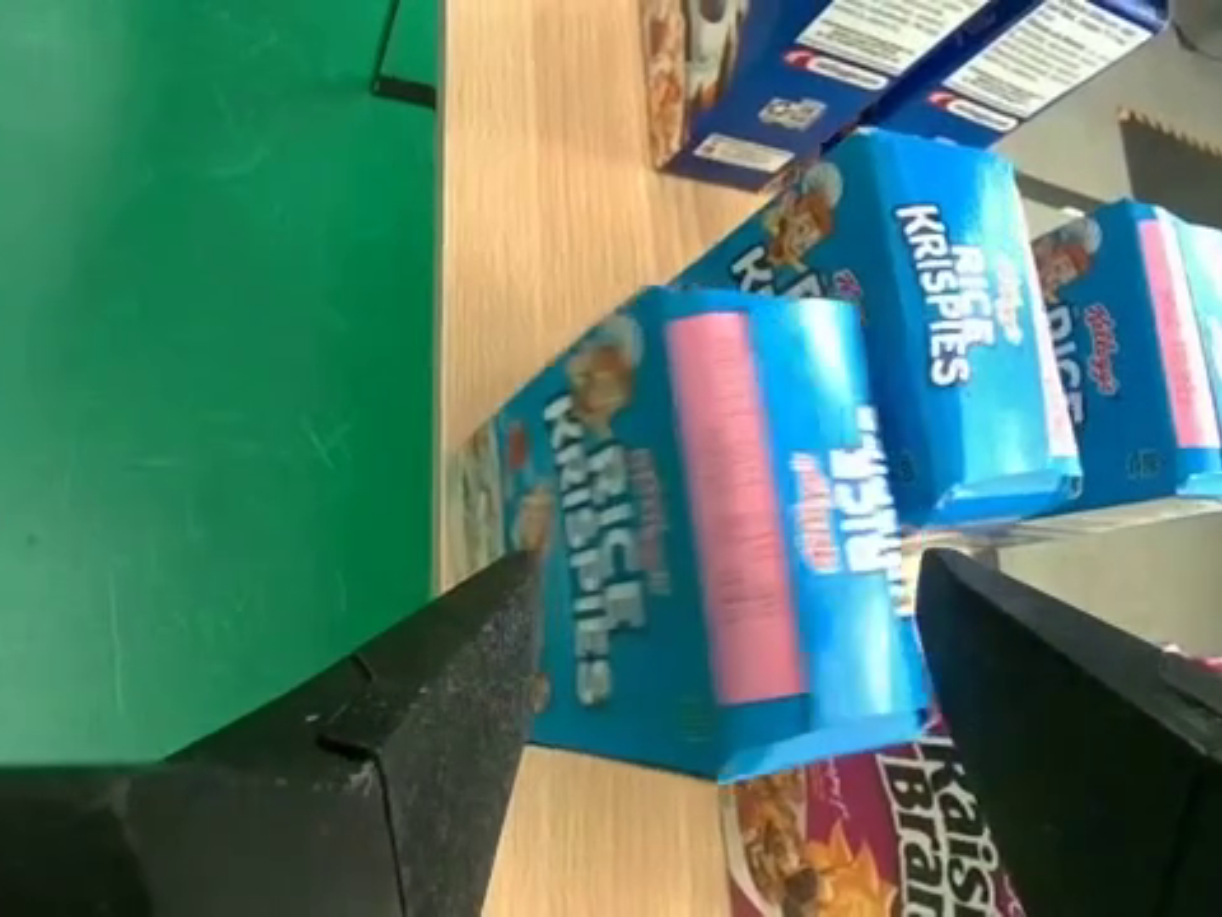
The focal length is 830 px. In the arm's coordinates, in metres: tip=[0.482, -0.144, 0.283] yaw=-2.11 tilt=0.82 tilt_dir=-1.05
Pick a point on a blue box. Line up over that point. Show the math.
Blue box: pixel (765, 67)
Where the gripper would land: (751, 592)
Offset right in the image ≈ 0.046 m
Offset up in the image ≈ 0.155 m
Image right, in the arm's axes = (cos(yaw), sin(yaw)) = (cos(-2.11), sin(-2.11)) = (-0.513, -0.858)
Image up, in the arm's axes = (-sin(yaw), cos(yaw)) = (0.858, -0.513)
Move = offset right × image right + offset up × image up = 0.046 × (-0.513, -0.858) + 0.155 × (0.858, -0.513) = (0.109, -0.119) m
Goal = tip + move = (0.482, -0.144) + (0.109, -0.119) = (0.591, -0.263) m
Length of the move = √(0.109² + (-0.119)²) = 0.161 m
Already lined up (within 0.02 m)? 0.161 ≥ 0.02, so no
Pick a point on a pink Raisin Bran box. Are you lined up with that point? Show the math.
Pink Raisin Bran box: pixel (856, 831)
Where the gripper would land: (751, 592)
Offset right in the image ≈ 0.074 m
Offset up in the image ≈ -0.038 m
Image right, in the arm's axes = (cos(yaw), sin(yaw)) = (cos(-2.11), sin(-2.11)) = (-0.513, -0.858)
Image up, in the arm's axes = (-sin(yaw), cos(yaw)) = (0.858, -0.513)
Move = offset right × image right + offset up × image up = 0.074 × (-0.513, -0.858) + (-0.038) × (0.858, -0.513) = (-0.071, -0.044) m
Goal = tip + move = (0.482, -0.144) + (-0.071, -0.044) = (0.411, -0.188) m
Length of the move = √((-0.071)² + (-0.044)²) = 0.084 m
Lined up (within 0.02 m)? 0.084 ≥ 0.02, so no
